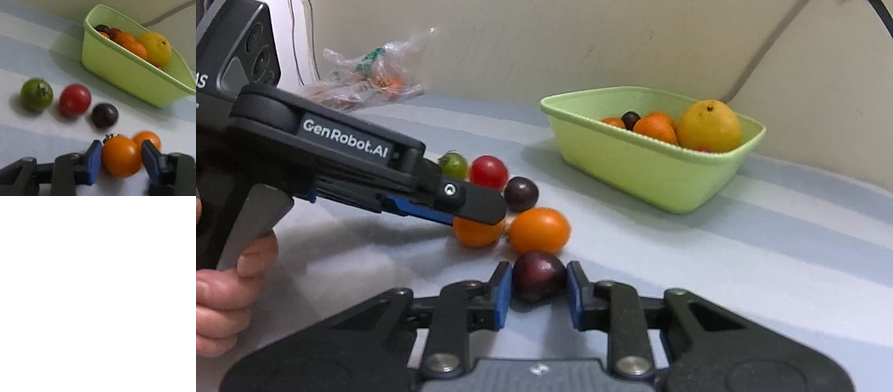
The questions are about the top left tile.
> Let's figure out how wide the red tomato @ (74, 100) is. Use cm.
That'd be about 2.7 cm.
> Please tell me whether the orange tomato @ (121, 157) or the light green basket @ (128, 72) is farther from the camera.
Farther: the light green basket
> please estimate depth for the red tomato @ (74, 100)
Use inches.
Close to 6.7 in.
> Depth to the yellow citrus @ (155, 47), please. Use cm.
I'd estimate 32.0 cm.
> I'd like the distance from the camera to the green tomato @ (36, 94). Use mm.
The green tomato @ (36, 94) sits about 151 mm away.
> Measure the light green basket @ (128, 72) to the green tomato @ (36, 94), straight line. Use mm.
That's roughly 117 mm.
